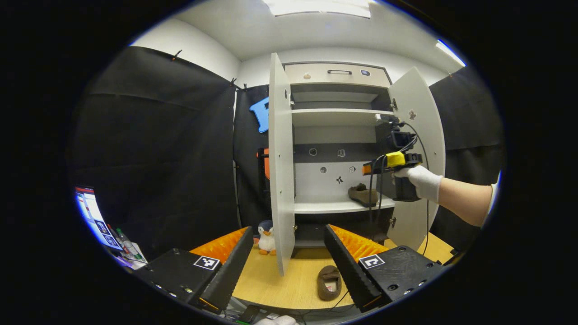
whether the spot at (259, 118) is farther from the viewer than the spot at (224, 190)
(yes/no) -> yes
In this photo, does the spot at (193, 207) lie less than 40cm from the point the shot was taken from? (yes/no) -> no
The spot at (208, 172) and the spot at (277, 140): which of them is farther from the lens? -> spot at (208, 172)
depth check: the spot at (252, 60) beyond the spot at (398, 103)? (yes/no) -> yes
